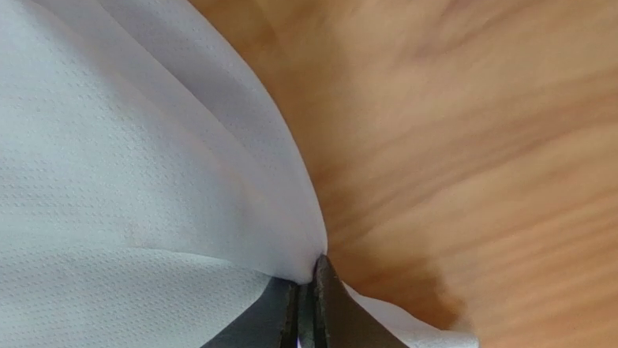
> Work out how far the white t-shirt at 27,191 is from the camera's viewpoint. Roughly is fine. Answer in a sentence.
The distance between the lens and the white t-shirt at 27,191 is 127 millimetres.
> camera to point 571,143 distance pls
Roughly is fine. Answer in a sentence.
Point 571,143 lies at roughly 142 millimetres from the camera.
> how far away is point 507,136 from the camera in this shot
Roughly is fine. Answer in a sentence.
Looking through the camera, point 507,136 is about 140 millimetres away.
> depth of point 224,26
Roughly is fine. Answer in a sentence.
Seen from the camera, point 224,26 lies at a depth of 124 millimetres.
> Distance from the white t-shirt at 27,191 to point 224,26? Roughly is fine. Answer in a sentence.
The estimated distance from the white t-shirt at 27,191 to point 224,26 is 64 millimetres.
